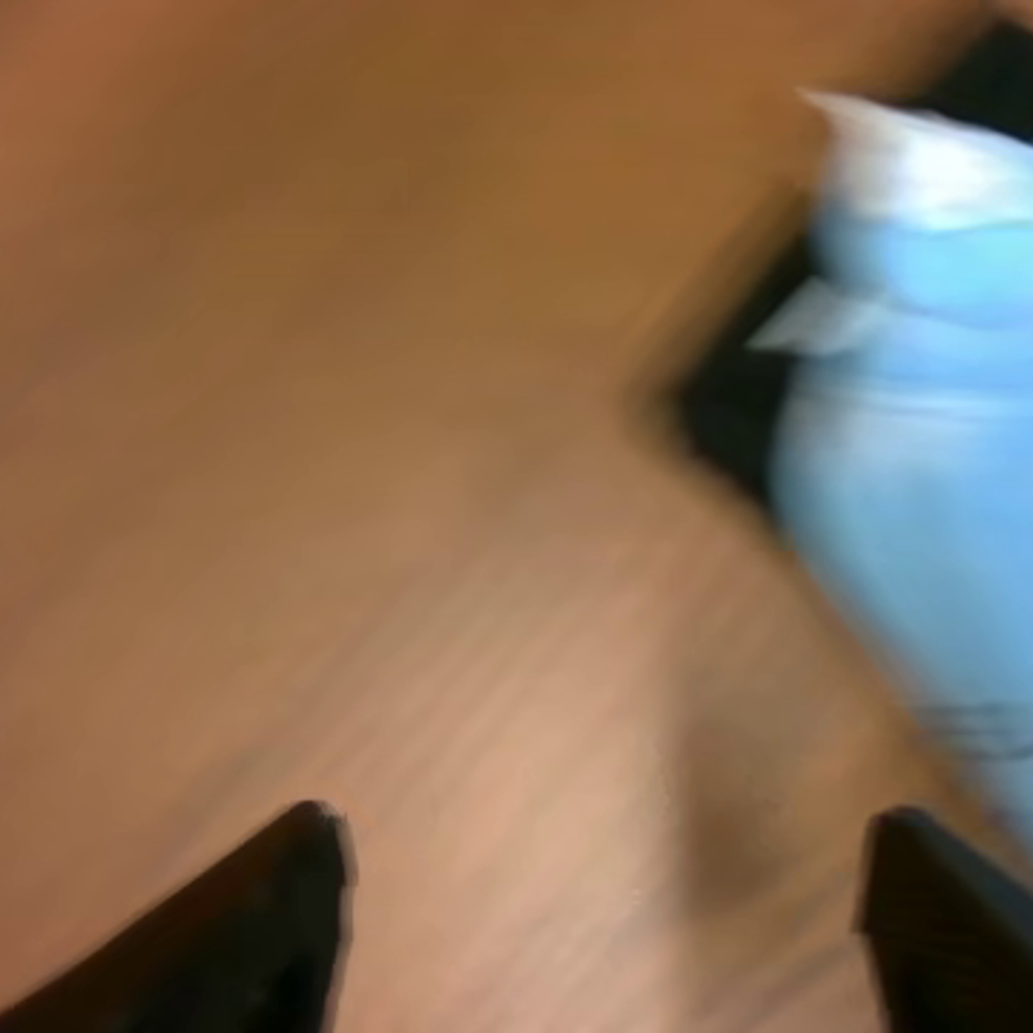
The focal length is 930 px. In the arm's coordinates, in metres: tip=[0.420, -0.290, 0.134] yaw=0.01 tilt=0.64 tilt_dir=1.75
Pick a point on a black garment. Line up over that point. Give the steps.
Black garment: pixel (1022, 84)
Where the gripper would land: (678, 768)
Error right in the picture ≈ 0.096 m
Error up in the picture ≈ 0.180 m
Picture right, in the arm's axes = (cos(yaw), sin(yaw)) = (cos(0.01), sin(0.01)) = (1.000, 0.010)
Picture up, in the arm's axes = (-sin(yaw), cos(yaw)) = (-0.010, 1.000)
Move = error right × picture right + error up × picture up = 0.096 × (1.000, 0.010) + 0.180 × (-0.010, 1.000) = (0.094, 0.181) m
Goal = tip + move = (0.420, -0.290) + (0.094, 0.181) = (0.514, -0.109) m
Distance to move = √(0.094² + 0.181²) = 0.204 m
Lined up already (within 0.02 m)? 0.204 ≥ 0.02, so no
